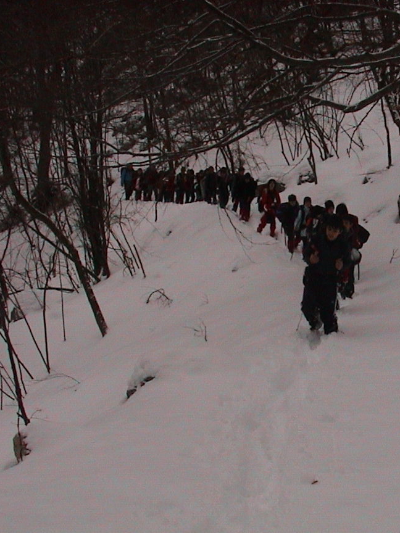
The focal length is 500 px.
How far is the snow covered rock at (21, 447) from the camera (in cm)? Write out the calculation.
Opposite edges: (15, 434), (23, 459)
True span ≈ 24.5 cm
Span in the image = sqrt((23 - 15)^2 + (459 - 434)^2) = 26 px
Depth = focal length * true span / span in the image = 500 * 24.5 / 26 = 471.2 cm
